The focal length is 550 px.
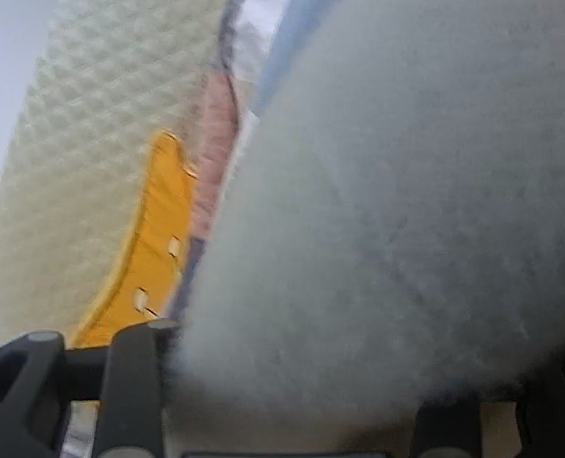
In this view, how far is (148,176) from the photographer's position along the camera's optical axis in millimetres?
1012

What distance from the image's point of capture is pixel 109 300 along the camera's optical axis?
108.7cm

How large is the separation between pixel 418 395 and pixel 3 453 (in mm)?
57

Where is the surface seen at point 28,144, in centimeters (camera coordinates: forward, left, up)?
(109.3, 56.3, 17.6)

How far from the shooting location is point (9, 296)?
1.213 metres

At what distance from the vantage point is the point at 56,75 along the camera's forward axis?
3.426ft

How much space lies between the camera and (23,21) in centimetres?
109.8

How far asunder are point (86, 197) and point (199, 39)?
1.368 ft

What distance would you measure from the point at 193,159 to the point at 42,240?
1.475 ft

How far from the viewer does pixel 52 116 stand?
1.070 m

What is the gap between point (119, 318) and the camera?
1054 millimetres

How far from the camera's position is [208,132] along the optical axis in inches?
29.59

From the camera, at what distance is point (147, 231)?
1007 millimetres

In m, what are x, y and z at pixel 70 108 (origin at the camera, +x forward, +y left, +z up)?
(1.064, 0.451, 0.249)

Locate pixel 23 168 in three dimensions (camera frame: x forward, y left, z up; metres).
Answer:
(1.109, 0.581, 0.126)
